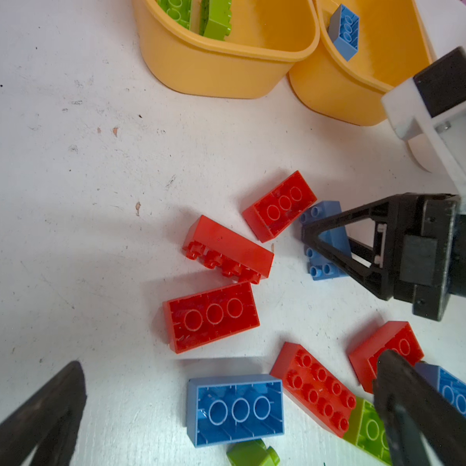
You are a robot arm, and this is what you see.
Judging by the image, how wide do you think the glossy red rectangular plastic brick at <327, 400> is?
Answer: About 3.2 cm across.
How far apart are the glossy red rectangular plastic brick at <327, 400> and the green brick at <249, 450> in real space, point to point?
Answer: approx 6.9 cm
